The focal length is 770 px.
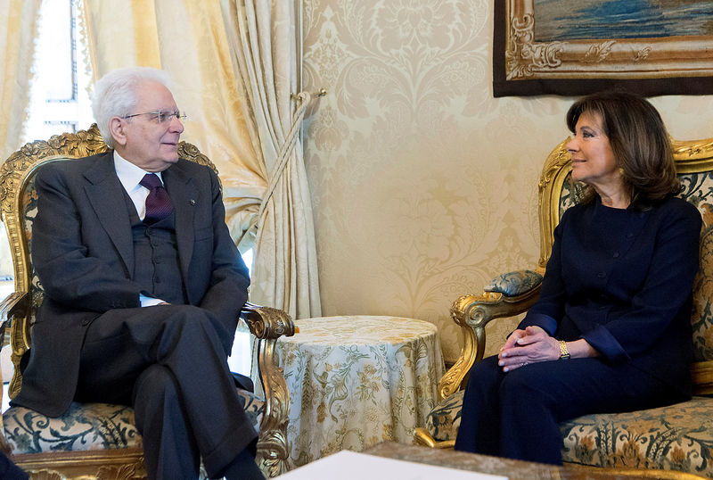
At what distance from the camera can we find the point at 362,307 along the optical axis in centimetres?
387

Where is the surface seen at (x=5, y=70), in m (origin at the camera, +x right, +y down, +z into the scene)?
(-1.84, -0.89, 4.04)

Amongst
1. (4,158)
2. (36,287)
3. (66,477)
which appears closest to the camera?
(66,477)

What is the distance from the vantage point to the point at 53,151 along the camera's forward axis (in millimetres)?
2807

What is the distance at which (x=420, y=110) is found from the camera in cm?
361

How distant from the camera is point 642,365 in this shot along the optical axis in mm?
2193

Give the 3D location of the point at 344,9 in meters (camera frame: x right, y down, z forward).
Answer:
(-0.06, -1.14, 3.80)

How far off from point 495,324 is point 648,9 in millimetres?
1448

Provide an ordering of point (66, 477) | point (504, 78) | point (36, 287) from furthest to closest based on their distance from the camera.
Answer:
point (504, 78), point (36, 287), point (66, 477)

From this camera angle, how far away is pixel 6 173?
8.79 ft

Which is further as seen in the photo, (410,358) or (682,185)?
(410,358)

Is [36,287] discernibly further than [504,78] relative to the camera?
No

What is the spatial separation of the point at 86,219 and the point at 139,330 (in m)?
0.54

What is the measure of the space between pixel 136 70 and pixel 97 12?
5.12 ft

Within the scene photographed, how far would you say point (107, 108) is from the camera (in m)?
2.77

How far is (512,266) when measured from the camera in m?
3.42

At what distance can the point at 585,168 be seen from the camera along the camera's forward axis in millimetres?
2461

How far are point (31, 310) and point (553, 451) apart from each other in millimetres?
1764

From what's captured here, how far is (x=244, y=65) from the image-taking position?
3938 mm

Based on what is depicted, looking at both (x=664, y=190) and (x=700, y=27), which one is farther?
(x=700, y=27)

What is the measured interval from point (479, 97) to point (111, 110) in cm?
159

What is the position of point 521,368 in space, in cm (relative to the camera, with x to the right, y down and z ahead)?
(46, 36, 214)

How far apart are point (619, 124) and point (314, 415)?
5.12 feet
